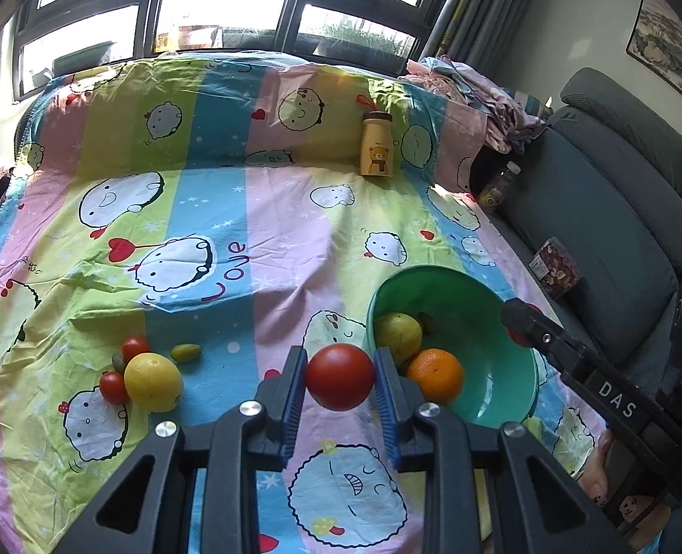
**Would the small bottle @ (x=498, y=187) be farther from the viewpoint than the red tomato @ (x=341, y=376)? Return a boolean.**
True

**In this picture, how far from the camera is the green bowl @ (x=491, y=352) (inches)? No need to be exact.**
13 inches

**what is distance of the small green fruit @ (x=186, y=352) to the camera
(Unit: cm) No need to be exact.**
24 centimeters

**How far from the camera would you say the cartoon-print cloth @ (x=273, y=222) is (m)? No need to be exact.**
0.39 meters

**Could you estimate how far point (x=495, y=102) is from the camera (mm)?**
588 millimeters

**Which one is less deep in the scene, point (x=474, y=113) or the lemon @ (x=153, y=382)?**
The lemon @ (x=153, y=382)

